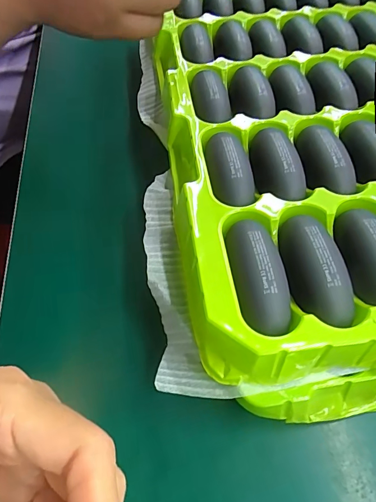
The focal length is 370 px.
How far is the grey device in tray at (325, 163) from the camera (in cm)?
22.3
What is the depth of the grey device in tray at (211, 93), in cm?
25.8
